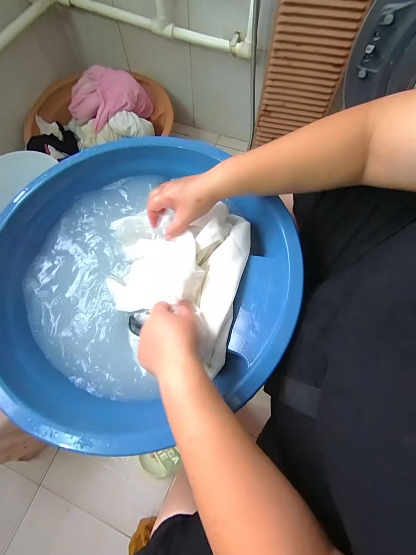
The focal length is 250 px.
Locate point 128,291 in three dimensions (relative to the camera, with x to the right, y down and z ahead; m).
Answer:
(-0.136, 0.025, 0.433)

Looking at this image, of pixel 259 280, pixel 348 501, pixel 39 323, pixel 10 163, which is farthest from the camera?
pixel 10 163

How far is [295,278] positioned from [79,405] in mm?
348

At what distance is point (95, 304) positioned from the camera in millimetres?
428

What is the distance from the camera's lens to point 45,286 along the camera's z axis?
0.44 m

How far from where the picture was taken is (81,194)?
19.43 inches

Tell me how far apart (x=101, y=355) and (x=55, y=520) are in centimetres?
54.6

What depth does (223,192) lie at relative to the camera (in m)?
0.36

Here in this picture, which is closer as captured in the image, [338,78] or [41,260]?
[41,260]

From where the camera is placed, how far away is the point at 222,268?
0.39 m

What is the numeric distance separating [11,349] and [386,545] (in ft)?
1.57

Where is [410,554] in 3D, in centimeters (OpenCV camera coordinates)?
(12.9, 17.6, 16.2)

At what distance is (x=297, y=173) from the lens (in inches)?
13.16

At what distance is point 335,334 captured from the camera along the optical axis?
280 millimetres

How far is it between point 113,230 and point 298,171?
0.34 m

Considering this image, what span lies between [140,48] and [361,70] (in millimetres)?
738

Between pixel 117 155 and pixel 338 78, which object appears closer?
pixel 117 155

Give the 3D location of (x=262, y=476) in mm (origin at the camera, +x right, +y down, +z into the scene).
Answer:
(47, 172, 219)

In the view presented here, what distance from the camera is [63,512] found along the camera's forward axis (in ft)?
2.04

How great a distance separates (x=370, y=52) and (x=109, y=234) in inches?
23.81

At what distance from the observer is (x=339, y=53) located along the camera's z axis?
609 mm

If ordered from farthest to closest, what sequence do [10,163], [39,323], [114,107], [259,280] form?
[114,107] → [10,163] → [39,323] → [259,280]

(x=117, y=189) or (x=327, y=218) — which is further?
(x=117, y=189)
